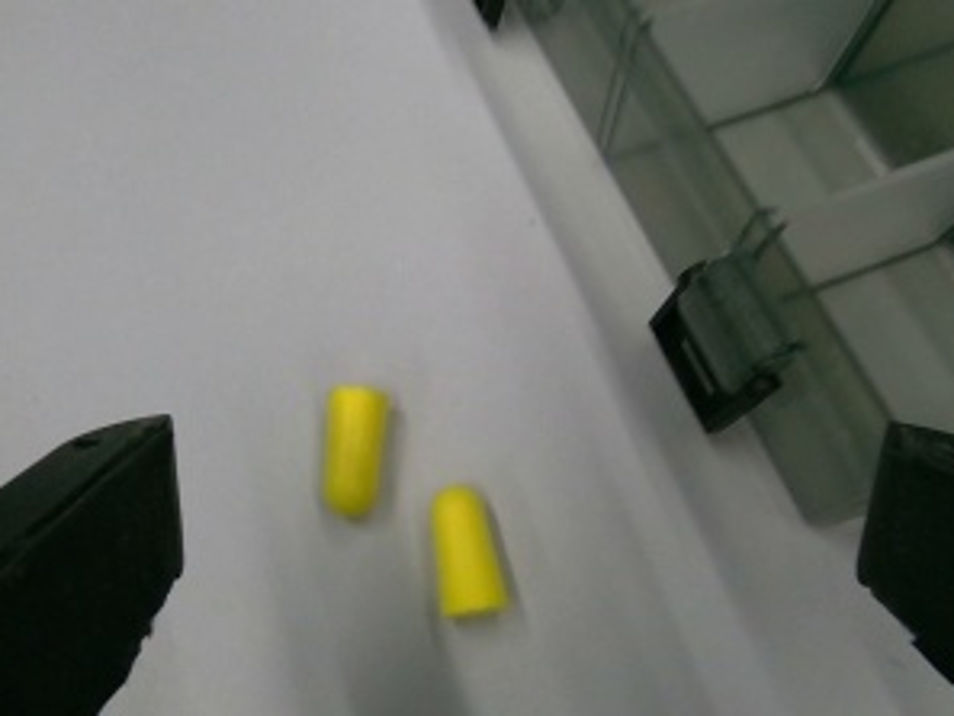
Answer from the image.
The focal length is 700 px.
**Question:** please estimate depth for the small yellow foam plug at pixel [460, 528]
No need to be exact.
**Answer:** around 13 cm

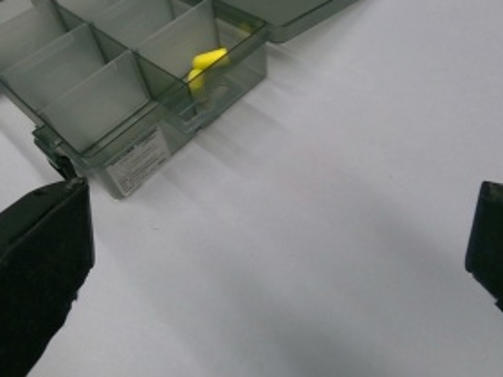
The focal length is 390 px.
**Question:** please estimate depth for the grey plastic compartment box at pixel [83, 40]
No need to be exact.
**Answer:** around 25 cm

